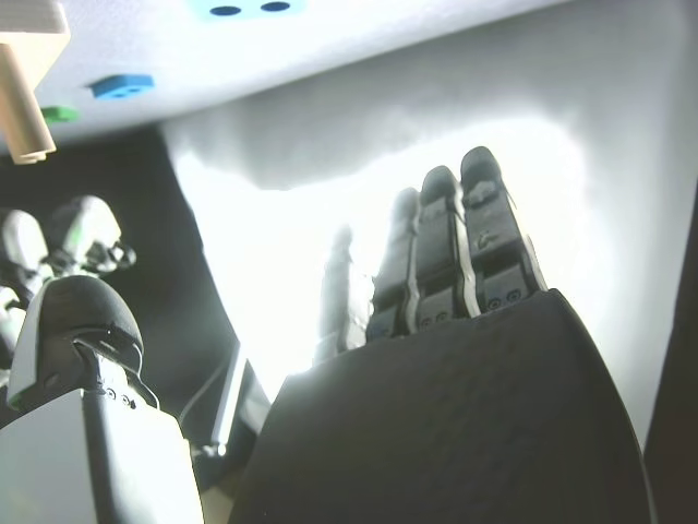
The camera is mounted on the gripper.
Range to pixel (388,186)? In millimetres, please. 402 mm.
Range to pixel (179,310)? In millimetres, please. 617 mm.
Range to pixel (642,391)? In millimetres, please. 333 mm.
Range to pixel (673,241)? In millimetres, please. 283 mm.
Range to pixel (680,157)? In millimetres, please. 266 mm.
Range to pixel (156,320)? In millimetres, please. 606 mm.
